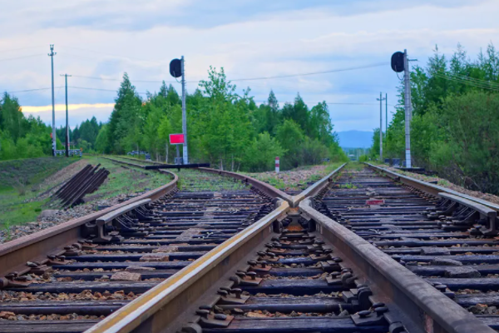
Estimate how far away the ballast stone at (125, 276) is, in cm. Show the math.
Opposite edges: (111, 276), (141, 276)
True size: about 22.8 cm
Size in pixels = 141 - 111 = 30 px
Focal length: about 580 px
Depth = focal length * true size / size in pixels = 580 * 22.8 / 30 = 440.8 cm
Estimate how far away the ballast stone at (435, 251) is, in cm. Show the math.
Opposite edges: (420, 251), (450, 251)
True size: about 26.0 cm
Size in pixels = 450 - 420 = 30 px
Depth = focal length * true size / size in pixels = 580 * 26.0 / 30 = 502.7 cm
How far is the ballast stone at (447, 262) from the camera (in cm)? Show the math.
Opposite edges: (431, 262), (462, 263)
True size: about 23.1 cm
Size in pixels = sqrt((462 - 431)^2 + (263 - 262)^2) = 31 px
Depth = focal length * true size / size in pixels = 580 * 23.1 / 31 = 432.2 cm
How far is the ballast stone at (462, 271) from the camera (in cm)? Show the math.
Opposite edges: (444, 273), (480, 273)
True size: about 24.5 cm
Size in pixels = 480 - 444 = 36 px
Depth = focal length * true size / size in pixels = 580 * 24.5 / 36 = 394.7 cm
